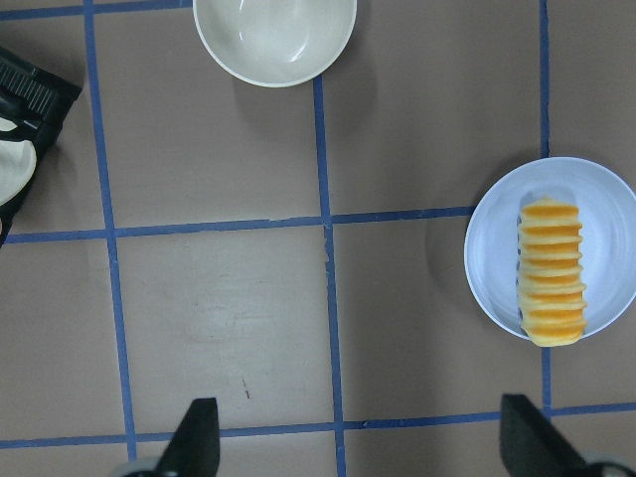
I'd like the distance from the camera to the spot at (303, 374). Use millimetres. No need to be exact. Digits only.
539
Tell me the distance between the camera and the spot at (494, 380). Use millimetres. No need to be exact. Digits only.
540
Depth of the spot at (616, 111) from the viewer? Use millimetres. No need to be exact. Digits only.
496
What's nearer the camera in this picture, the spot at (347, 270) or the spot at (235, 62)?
spot at (235, 62)
